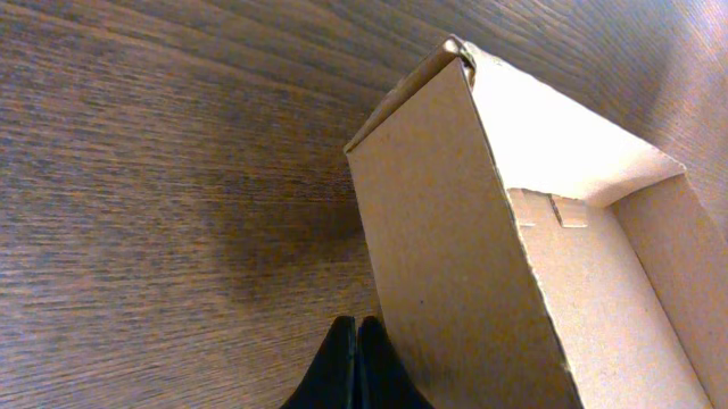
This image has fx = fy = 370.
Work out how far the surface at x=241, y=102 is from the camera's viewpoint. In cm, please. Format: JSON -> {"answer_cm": 9.5}
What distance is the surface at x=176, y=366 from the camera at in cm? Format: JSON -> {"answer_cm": 10.3}
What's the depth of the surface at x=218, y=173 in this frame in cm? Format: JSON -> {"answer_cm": 9.6}
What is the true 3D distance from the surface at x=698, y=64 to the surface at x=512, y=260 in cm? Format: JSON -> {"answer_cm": 34.8}
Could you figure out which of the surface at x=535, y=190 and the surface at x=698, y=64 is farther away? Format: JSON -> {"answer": "surface at x=698, y=64"}
